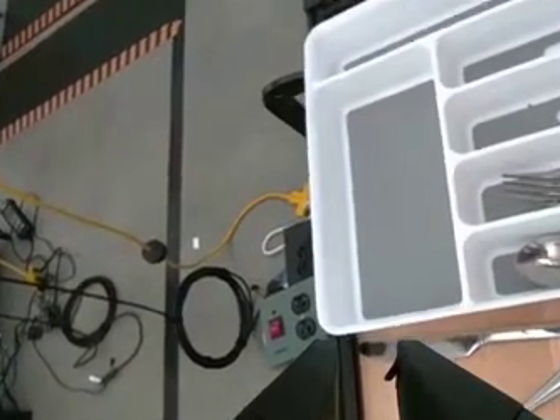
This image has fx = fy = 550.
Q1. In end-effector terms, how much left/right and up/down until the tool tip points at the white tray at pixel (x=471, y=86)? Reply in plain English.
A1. The alignment correction needed for the white tray in the gripper frame is 4 inches to the right and 2 inches up.

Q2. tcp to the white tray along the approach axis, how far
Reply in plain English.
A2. For the fingertips to be even with the white tray, the arm must advance 14 inches.

